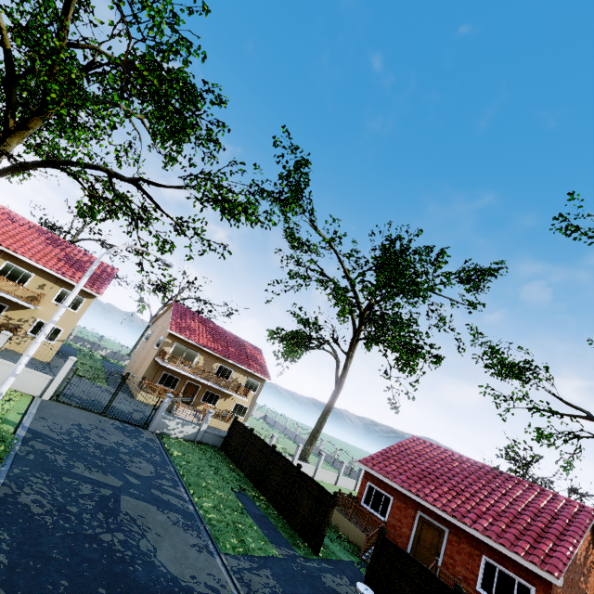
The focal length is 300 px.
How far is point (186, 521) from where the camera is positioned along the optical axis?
11.4 m

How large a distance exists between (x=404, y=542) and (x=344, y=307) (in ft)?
60.8

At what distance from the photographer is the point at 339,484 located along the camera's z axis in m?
29.8

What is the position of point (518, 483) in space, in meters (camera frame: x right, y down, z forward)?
(13.23, 11.12, 17.75)

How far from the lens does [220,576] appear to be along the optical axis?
367 inches

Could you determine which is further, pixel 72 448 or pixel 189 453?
pixel 189 453

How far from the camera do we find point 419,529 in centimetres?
1630

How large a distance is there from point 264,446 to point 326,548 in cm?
653

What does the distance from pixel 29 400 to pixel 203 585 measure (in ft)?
45.2

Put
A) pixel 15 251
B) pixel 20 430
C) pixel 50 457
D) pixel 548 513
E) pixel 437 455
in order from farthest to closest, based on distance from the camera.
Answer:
pixel 15 251
pixel 437 455
pixel 548 513
pixel 20 430
pixel 50 457

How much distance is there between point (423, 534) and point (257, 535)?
31.8ft

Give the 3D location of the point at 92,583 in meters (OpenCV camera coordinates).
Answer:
(-4.84, 6.77, 7.02)

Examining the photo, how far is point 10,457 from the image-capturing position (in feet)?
33.7

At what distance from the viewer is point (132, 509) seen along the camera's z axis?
1055cm

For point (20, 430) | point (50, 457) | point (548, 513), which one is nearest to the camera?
point (50, 457)

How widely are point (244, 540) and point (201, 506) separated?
2.51 m

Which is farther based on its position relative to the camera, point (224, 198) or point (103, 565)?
point (224, 198)

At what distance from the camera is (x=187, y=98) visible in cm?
1479

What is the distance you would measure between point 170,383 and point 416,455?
76.7 ft

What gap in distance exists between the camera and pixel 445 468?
19.1 metres

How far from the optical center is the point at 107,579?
7305mm

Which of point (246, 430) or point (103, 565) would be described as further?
point (246, 430)

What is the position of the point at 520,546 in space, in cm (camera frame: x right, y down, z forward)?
(983, 1097, 1308)
